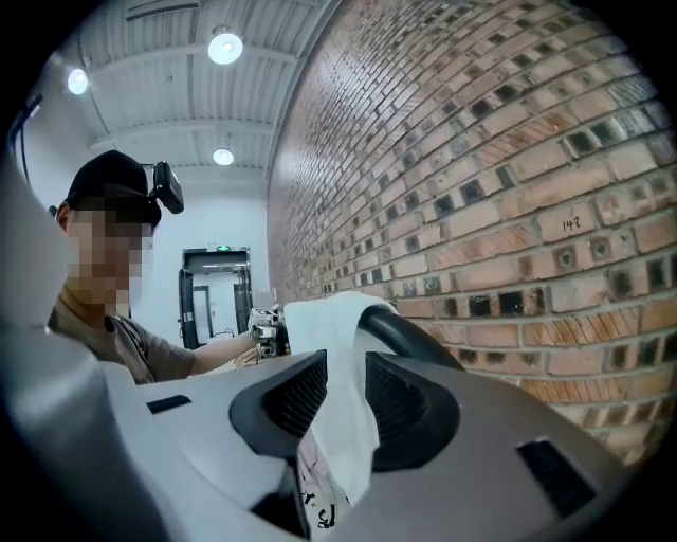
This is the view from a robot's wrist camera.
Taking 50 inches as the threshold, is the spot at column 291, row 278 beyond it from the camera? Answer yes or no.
yes
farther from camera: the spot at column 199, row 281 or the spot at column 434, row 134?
spot at column 199, row 281
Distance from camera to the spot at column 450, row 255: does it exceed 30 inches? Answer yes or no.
no
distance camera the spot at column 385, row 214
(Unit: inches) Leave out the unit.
20
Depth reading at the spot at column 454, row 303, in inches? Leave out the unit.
13
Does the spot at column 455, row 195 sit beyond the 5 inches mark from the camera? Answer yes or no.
yes
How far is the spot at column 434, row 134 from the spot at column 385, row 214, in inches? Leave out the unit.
11
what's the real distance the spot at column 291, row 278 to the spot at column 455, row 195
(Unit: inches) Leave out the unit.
67
